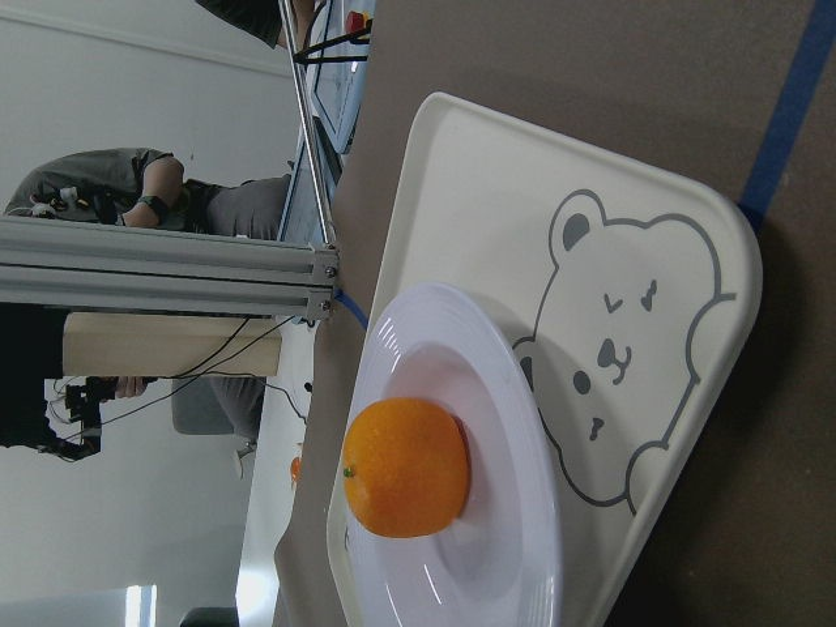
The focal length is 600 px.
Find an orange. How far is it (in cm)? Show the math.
Pixel: (405, 450)
Edge pixels: (397, 397), (413, 536)
Size in pixels = √((413 - 397)² + (536 - 397)²) = 140 px
True size ≈ 7.1 cm
Depth = focal length × true size / size in pixels = 600 × 7.1 / 140 = 30.4 cm
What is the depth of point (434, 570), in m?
0.353
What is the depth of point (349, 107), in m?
0.802
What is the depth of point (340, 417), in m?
0.535
